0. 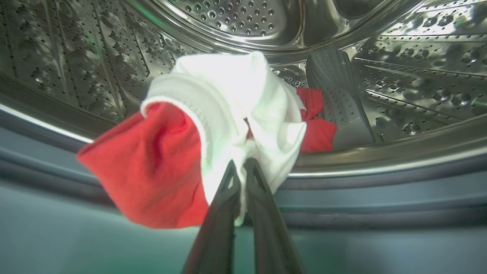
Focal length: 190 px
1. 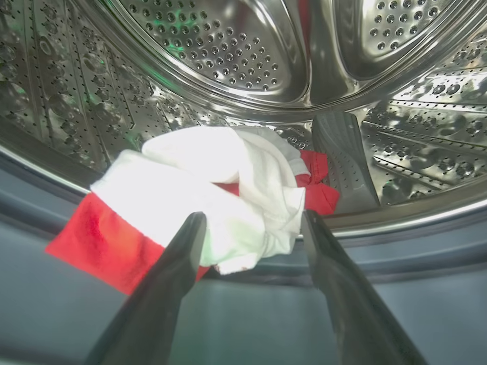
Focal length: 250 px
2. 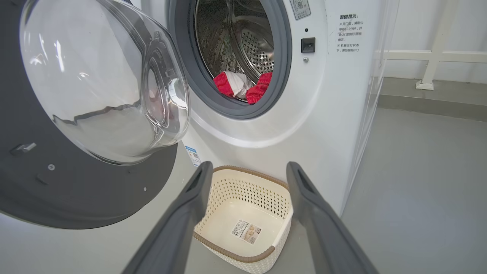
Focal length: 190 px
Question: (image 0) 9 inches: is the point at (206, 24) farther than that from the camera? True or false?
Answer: true

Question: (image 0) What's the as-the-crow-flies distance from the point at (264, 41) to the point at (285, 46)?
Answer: My estimate is 1.6 inches.

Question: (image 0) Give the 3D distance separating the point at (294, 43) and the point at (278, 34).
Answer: They're about 1.3 inches apart.

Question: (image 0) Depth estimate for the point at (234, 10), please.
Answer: Somewhere near 11.8 inches.

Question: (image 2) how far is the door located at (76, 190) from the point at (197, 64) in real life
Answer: 18.1 inches

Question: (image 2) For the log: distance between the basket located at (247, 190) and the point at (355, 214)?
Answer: About 13.2 inches, straight-line.

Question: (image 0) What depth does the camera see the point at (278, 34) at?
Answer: 12.4 inches or so.

